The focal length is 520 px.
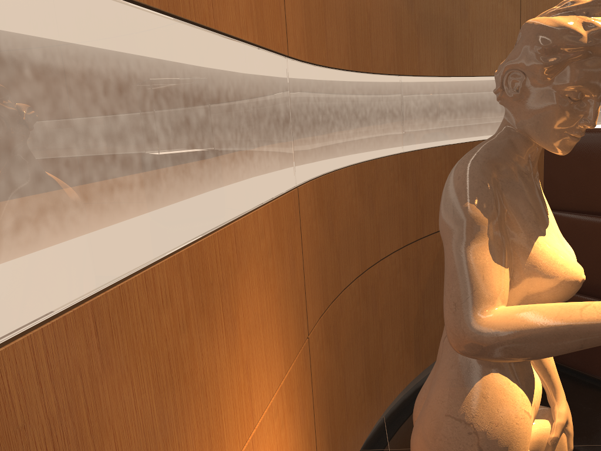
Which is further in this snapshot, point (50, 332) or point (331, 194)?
point (331, 194)

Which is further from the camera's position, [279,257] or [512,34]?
[512,34]

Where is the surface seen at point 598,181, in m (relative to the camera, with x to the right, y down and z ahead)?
(1.66, -0.24, 2.89)

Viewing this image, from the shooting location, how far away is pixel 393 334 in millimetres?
2834

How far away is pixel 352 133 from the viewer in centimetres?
230

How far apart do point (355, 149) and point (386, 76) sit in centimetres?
51

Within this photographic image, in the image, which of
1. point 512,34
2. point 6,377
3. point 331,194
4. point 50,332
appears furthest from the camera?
point 512,34

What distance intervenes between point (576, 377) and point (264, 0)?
2965 mm

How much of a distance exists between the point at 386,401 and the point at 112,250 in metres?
2.37

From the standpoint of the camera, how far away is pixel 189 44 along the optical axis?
3.21 feet

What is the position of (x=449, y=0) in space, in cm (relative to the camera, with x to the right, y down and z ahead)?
(87, -131, 304)

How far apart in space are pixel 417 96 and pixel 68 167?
2512 mm

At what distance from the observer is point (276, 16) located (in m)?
1.48

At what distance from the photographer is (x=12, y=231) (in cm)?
56

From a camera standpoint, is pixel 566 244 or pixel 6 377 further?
pixel 566 244

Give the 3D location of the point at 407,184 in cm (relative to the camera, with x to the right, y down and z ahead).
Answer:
(59, -22, 287)

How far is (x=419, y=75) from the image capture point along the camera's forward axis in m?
2.88

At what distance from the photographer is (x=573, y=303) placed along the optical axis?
796mm

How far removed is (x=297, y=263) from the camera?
5.46 feet

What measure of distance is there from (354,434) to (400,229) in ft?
3.52

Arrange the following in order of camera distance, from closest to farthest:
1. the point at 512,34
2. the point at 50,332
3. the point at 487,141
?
1. the point at 50,332
2. the point at 487,141
3. the point at 512,34

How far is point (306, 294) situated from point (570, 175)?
6.78ft

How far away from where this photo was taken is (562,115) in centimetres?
91
